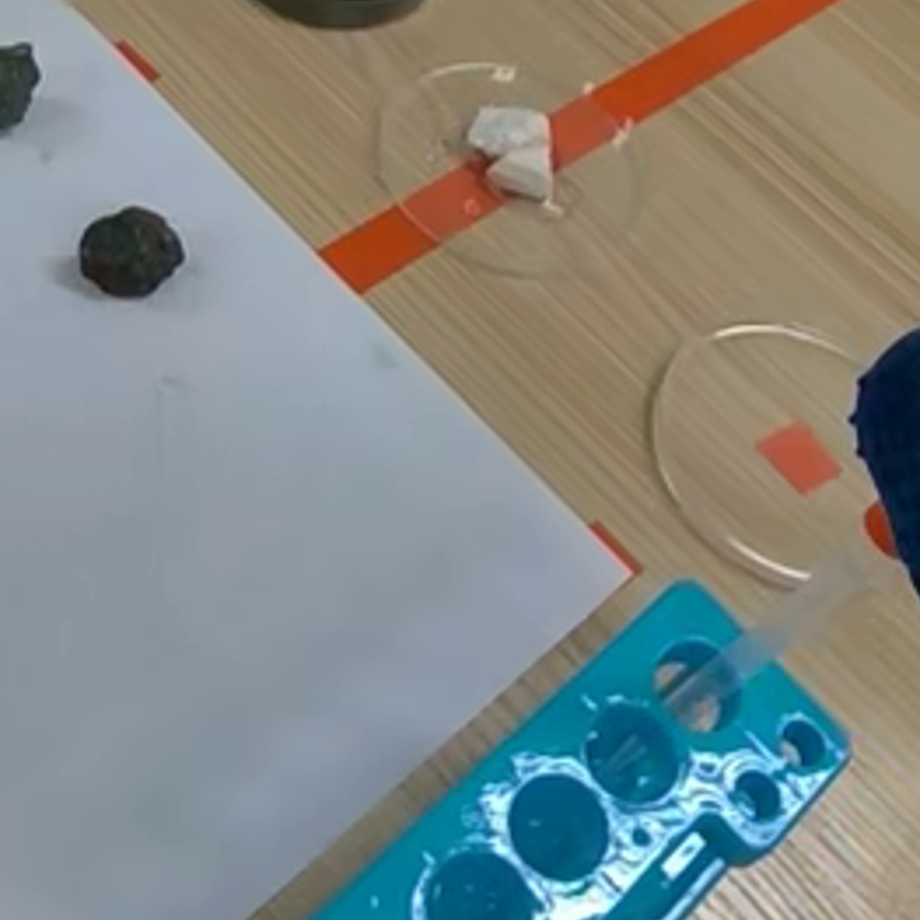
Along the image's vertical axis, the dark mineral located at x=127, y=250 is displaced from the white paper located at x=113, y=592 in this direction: up.
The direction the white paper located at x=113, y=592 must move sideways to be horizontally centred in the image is right.
